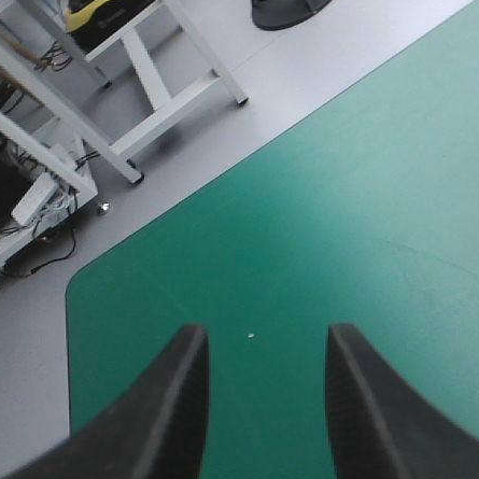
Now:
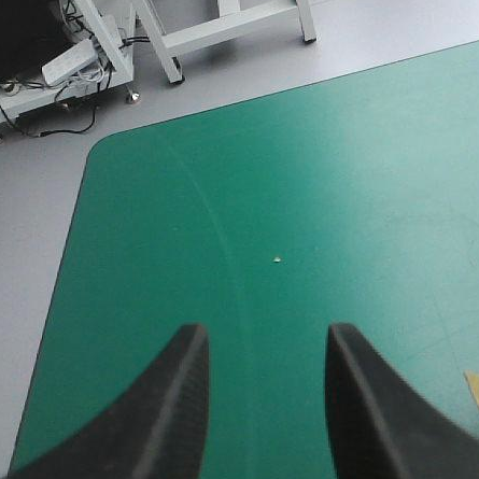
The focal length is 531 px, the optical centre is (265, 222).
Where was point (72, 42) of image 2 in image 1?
[31, 180]
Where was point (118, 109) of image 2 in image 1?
[94, 223]
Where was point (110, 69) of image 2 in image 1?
[73, 192]
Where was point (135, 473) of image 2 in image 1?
on the gripper
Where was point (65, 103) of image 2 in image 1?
[43, 237]
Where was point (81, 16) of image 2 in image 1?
[31, 155]
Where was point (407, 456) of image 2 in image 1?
on the gripper
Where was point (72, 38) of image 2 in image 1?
[30, 176]
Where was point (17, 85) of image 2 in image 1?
out of view
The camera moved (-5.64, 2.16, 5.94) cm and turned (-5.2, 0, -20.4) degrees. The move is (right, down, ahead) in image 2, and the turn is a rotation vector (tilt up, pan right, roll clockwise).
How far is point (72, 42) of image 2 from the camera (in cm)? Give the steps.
Match in image 1: (31, 180)
Lens distortion: small
Corrected for the turn = (31, 180) rotated by (5.2, 0, 20.4) degrees = (65, 51)
Shift in y = 51 - 42 = 9 px, too small to triangulate
Depth ≈ 254.4 cm
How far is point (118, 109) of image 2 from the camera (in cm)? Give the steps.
Match in image 1: (94, 223)
Lens distortion: small
Corrected for the turn = (94, 223) rotated by (5.2, 0, 20.4) degrees = (111, 115)
Shift in x = 111 - 118 = -7 px, too small to triangulate
Depth ≈ 252.0 cm
